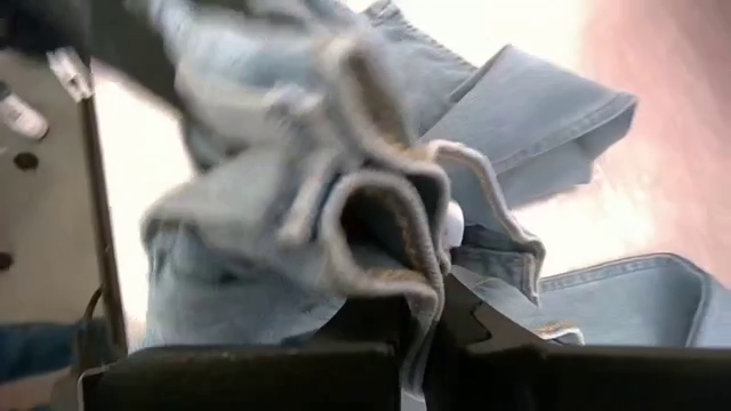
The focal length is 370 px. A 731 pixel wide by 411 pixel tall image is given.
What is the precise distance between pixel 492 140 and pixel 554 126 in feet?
0.158

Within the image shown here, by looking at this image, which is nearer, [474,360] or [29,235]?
[474,360]

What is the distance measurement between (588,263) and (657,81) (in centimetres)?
17.7

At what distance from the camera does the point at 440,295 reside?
0.251 feet

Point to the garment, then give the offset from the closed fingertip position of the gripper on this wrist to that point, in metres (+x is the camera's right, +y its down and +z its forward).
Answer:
(548, 126), offset (0.130, -0.083, 0.177)

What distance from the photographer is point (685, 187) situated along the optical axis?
302 mm

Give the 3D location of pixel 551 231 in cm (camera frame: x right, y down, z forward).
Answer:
(15.6, 1.9, 31.2)

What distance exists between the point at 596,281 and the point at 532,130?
0.418 ft

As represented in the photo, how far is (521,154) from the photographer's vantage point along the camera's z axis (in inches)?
11.41

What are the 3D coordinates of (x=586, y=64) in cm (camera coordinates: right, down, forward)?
(20.2, -13.3, 33.9)

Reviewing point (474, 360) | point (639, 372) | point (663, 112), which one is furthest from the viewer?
point (663, 112)

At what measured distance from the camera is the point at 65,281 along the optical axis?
131.0 cm

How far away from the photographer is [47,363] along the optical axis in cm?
104.1

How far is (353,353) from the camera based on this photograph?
34mm

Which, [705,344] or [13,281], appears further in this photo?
[13,281]

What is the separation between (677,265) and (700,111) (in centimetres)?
14.7

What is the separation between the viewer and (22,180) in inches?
56.73

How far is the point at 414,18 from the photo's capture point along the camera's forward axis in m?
0.378
